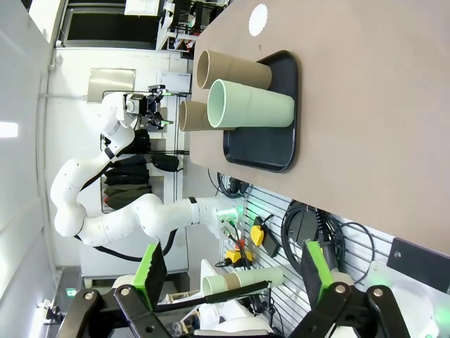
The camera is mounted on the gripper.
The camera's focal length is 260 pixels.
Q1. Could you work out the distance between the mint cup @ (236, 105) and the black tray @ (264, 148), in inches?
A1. My estimate is 7.7 in.

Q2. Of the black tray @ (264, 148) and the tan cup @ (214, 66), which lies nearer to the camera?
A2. Pretty sure it's the tan cup.

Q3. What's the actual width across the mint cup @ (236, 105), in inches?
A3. About 2.9 in.

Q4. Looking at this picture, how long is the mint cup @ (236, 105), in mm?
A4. 171 mm, roughly.

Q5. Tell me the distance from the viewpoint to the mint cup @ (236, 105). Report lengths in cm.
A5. About 41.9 cm from the camera.

